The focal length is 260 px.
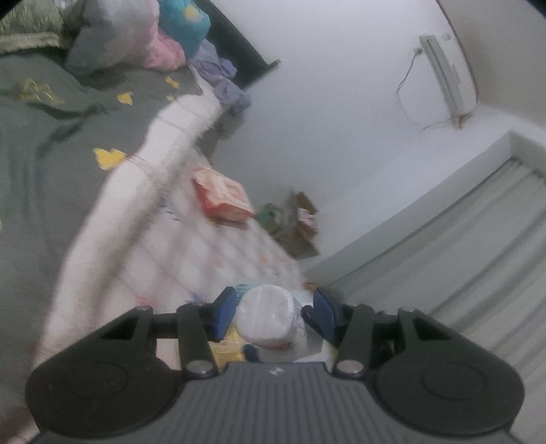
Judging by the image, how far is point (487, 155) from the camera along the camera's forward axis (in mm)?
1540

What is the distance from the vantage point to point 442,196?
1.730 meters

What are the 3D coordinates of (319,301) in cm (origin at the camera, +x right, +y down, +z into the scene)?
(2.2, 3.5, 12.6)

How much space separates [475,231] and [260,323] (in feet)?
6.827

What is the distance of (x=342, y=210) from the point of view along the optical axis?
7.134 feet

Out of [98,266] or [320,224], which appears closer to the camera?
[98,266]

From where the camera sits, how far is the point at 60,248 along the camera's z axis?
0.475 ft

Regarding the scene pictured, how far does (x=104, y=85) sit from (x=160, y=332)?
0.520 meters

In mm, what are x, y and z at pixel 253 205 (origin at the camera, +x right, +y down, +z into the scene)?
(-210, -252, 2267)

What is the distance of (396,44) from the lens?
4.958ft

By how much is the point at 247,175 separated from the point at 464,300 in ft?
6.382

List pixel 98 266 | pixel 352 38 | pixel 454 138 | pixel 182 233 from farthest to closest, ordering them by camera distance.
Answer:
pixel 454 138
pixel 352 38
pixel 182 233
pixel 98 266

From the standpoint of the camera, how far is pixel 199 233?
0.485 meters

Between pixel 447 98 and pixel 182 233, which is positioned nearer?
pixel 182 233

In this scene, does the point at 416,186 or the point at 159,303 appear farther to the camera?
the point at 416,186

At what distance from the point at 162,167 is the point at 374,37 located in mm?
2117

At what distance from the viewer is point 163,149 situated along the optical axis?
0.395 metres

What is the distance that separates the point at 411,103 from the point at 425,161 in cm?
52.2

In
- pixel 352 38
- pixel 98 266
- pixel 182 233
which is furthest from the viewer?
pixel 352 38

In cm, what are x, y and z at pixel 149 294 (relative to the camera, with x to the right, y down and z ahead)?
(-16.2, 7.7, 28.9)

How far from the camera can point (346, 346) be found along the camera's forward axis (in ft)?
0.231

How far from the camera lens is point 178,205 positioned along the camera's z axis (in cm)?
46.5

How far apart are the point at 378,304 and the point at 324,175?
1.176 metres
